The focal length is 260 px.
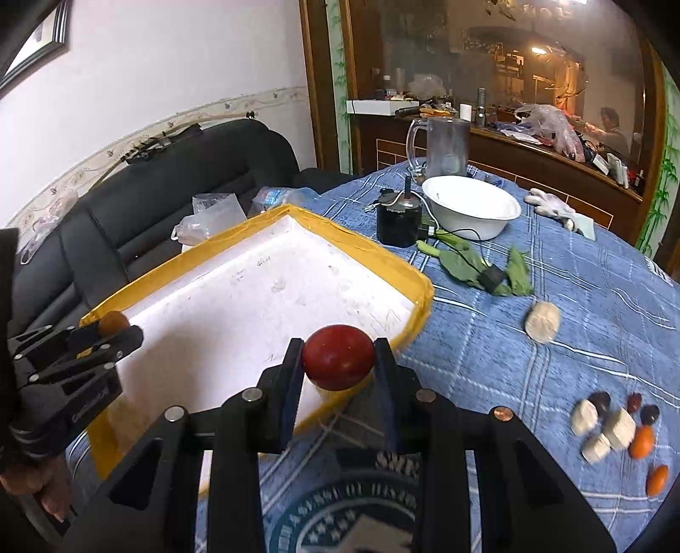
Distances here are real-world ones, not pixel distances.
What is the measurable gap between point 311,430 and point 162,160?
0.998 metres

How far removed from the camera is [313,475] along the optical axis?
142mm

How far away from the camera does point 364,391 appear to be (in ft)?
0.628

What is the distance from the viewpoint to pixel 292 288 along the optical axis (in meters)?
0.276

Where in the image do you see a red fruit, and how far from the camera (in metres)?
(339,357), 0.097 metres

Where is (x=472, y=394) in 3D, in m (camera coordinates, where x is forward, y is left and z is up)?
(0.176, -0.109, -0.091)

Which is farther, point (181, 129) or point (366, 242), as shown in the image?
point (181, 129)

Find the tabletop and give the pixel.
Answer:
(595,306)

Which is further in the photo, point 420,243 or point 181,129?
point 181,129

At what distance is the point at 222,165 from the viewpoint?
0.896 meters

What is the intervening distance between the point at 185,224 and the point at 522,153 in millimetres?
969

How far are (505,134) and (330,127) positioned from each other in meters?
0.885

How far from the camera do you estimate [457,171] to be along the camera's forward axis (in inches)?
15.41

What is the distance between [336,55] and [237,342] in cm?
136.5

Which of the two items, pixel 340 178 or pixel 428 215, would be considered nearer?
pixel 428 215

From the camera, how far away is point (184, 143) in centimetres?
78.8

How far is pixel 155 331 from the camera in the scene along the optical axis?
23.3cm

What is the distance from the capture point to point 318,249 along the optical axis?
1.036 ft

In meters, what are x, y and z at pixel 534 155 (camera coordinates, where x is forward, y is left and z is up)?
(0.558, -0.600, 0.379)
